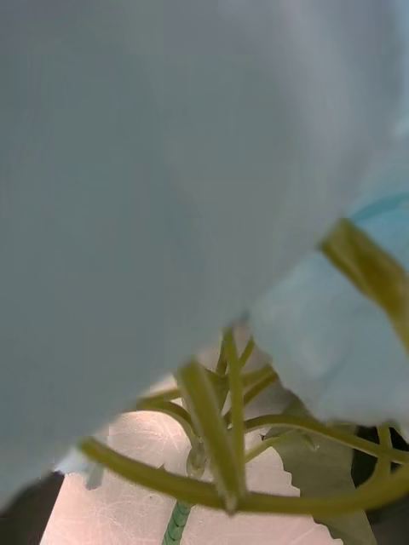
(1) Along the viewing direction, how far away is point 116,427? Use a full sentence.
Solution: From the look of it, point 116,427 is 0.111 meters from the camera.
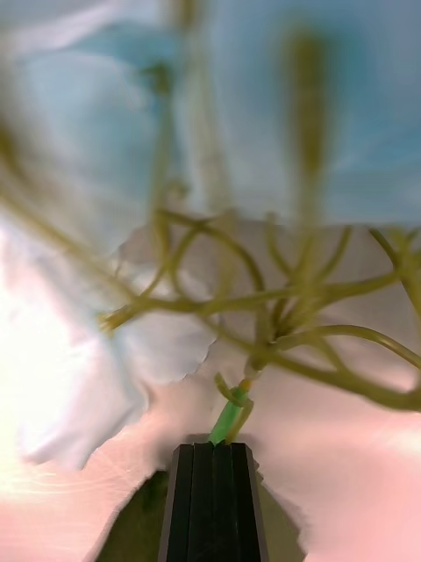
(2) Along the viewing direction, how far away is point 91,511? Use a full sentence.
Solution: From the look of it, point 91,511 is 0.121 meters from the camera.
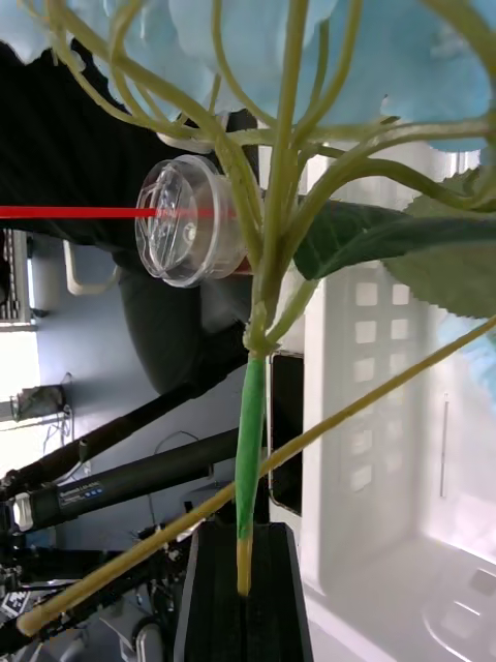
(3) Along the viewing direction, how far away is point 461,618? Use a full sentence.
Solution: From the look of it, point 461,618 is 0.239 meters from the camera.
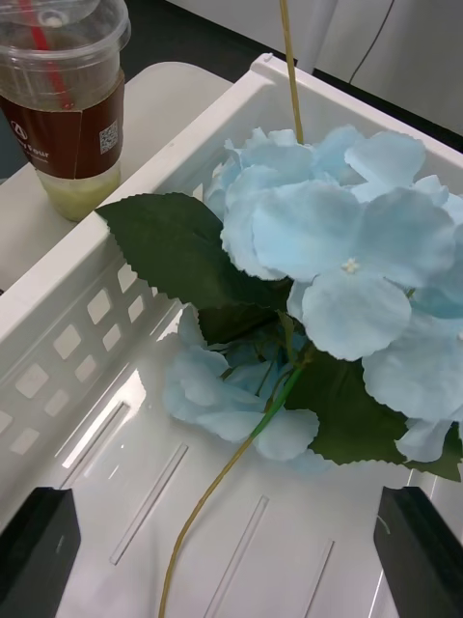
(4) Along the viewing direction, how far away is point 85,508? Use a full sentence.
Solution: From the look of it, point 85,508 is 0.219 meters from the camera.
